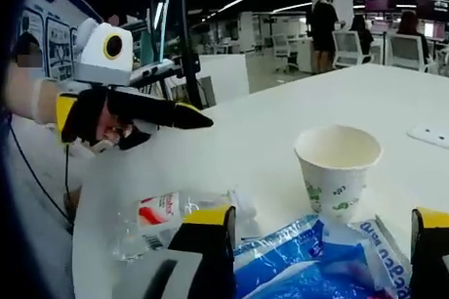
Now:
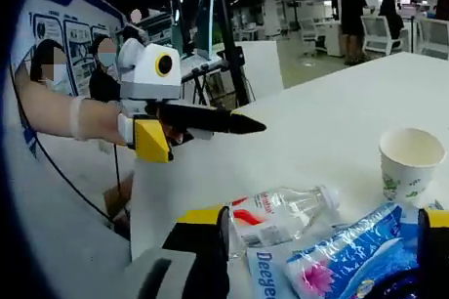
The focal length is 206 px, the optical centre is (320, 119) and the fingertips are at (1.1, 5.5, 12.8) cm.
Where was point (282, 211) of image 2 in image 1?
[181, 212]
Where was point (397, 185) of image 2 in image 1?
[319, 193]
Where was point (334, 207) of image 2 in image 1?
[246, 215]
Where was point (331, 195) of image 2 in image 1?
[242, 201]
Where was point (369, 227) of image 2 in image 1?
[281, 243]
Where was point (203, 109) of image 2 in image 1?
[147, 98]
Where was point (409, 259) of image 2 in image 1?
[330, 289]
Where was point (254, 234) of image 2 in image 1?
[154, 234]
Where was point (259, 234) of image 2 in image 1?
[158, 235]
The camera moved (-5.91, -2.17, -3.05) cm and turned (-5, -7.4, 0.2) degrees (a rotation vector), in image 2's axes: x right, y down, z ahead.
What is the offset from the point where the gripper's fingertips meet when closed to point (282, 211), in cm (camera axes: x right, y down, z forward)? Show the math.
Match in image 1: (181, 212)
Lens distortion: too large to triangulate
Depth by eye ~ 17.9 cm
Right of the camera ~ -3.6 cm
Down from the camera ~ 8.7 cm
Offset = (right, down, depth) - fingertips = (-3.6, 8.7, 17.9) - (1.1, 5.5, 12.8) = (-4.7, 3.2, 5.1) cm
Between the fingers? no
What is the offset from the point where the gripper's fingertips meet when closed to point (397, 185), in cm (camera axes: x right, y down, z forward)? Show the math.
Match in image 1: (319, 193)
Lens distortion: too large to triangulate
Depth by eye ~ 19.5 cm
Right of the camera ~ 8.0 cm
Down from the camera ~ 6.8 cm
Offset = (right, down, depth) - fingertips = (8.0, 6.8, 19.5) - (1.1, 5.5, 12.8) = (6.9, 1.3, 6.7) cm
Between the fingers? no
